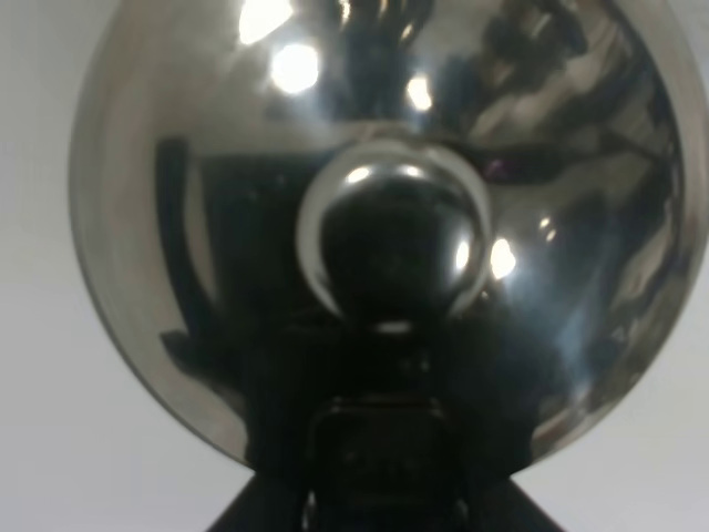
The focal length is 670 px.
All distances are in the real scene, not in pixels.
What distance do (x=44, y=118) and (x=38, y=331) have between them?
0.292 ft

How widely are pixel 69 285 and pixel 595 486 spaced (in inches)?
9.98

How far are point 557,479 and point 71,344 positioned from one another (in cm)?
23.4

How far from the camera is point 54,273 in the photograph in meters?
0.29

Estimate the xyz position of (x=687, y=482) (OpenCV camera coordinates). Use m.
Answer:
(0.133, 0.086, 0.276)

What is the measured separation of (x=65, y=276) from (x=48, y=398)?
0.05 metres

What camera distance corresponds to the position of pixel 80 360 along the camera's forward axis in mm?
300

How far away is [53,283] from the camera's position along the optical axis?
28.9 centimetres

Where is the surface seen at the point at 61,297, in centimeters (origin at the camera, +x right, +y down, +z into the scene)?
(-12.8, 1.2, 29.1)

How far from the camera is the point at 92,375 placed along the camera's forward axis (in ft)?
1.00

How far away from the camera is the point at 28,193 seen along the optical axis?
0.913 ft

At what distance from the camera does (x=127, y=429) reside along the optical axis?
31.5 cm

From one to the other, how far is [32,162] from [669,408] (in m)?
0.27

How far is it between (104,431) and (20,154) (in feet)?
0.42

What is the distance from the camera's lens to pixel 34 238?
0.924ft

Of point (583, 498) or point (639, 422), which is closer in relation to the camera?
point (639, 422)

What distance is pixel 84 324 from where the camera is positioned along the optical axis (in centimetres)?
29.9

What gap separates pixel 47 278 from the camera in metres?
0.29

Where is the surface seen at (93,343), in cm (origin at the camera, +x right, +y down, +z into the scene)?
(-11.9, 3.2, 30.3)
